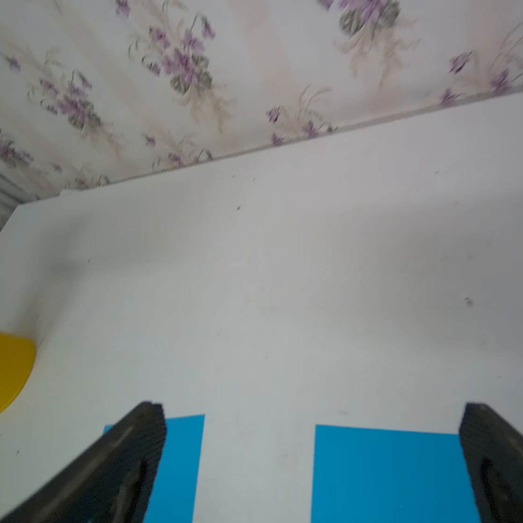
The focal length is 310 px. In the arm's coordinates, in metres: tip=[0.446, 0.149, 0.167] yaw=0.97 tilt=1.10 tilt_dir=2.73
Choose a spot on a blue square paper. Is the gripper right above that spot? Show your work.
Blue square paper: pixel (385, 475)
Spot straight below the gripper: (389, 449)
Error right in the image: about -0.004 m
Error up in the image: about -0.014 m
Image right, in the arm's axes = (cos(yaw), sin(yaw)) = (cos(0.97), sin(0.97)) = (0.565, 0.825)
Image up, in the arm's axes = (-sin(yaw), cos(yaw)) = (-0.825, 0.565)
Move = error right * image right + error up * image up = -0.004 * (0.565, 0.825) + (-0.014) * (-0.825, 0.565) = (0.009, -0.011) m
New position = tip + move = (0.446, 0.149) + (0.009, -0.011) = (0.455, 0.138) m
Distance to move = sqrt(0.009^2 + (-0.011)^2) = 0.014 m
Lined up (within 0.02 m)? 0.014 < 0.02, so yes
